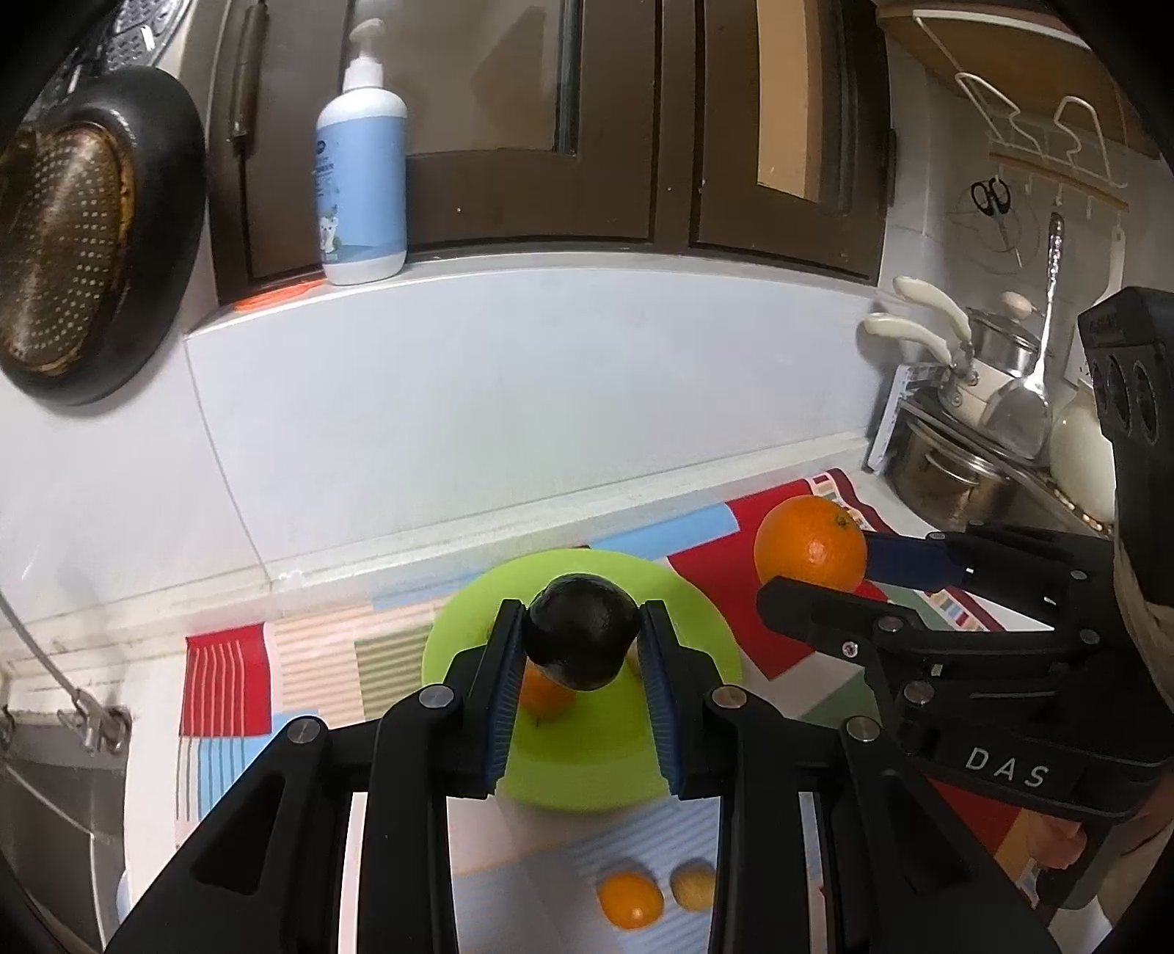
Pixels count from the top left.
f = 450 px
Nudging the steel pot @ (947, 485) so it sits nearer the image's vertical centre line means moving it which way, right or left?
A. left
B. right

A

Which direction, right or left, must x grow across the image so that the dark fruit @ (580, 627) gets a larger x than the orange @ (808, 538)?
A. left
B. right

A

